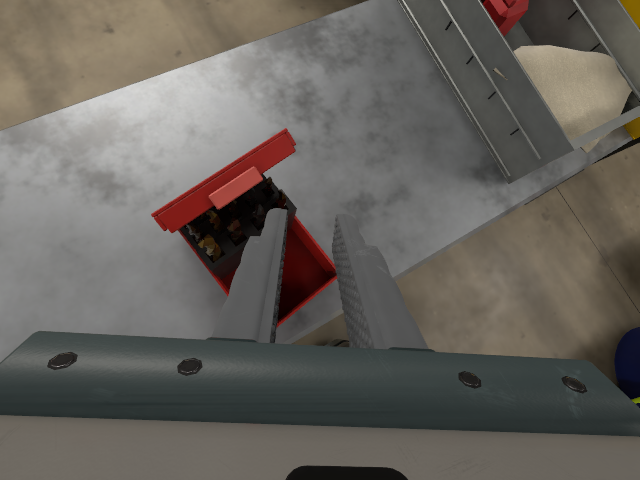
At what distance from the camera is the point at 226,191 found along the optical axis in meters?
0.245

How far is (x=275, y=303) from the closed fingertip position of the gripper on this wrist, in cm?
9.6

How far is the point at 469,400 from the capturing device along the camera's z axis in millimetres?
68

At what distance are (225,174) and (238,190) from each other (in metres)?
0.015

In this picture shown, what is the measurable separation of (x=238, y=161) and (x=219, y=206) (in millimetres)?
36

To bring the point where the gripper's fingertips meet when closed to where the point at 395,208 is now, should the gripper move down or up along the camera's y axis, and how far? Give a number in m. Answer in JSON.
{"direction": "up", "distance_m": 0.038}

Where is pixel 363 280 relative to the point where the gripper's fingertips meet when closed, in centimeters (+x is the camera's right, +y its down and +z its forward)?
(2.3, 2.2, -7.6)

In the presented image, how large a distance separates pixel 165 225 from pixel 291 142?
0.110 meters

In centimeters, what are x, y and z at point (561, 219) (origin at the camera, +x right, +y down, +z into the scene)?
(115.9, -9.8, 164.6)

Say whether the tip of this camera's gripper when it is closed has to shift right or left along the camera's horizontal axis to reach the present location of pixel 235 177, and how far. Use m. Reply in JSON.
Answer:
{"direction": "left", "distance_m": 0.056}

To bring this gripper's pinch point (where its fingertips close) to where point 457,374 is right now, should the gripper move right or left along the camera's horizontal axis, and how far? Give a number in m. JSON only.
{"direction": "right", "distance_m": 0.036}

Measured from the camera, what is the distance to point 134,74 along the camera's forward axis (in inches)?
57.74

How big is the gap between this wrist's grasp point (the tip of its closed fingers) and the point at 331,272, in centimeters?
22.0

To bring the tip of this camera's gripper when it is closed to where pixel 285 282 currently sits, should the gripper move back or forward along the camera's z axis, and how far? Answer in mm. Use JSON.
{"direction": "forward", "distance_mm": 227}

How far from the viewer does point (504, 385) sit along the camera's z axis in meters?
0.073

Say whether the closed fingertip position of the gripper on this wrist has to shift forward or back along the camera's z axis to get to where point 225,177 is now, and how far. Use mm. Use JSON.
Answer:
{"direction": "forward", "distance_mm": 39}

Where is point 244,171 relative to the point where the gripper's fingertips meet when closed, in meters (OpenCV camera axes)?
(-0.050, -0.044, 0.044)

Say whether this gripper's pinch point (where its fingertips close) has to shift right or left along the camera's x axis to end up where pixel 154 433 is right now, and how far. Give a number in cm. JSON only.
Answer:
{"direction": "left", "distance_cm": 2.0}

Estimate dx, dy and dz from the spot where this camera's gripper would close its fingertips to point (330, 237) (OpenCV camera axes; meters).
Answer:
(0.020, 0.003, 0.251)

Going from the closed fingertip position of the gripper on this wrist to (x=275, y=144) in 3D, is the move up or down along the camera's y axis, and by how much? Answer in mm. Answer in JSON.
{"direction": "up", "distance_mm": 66}
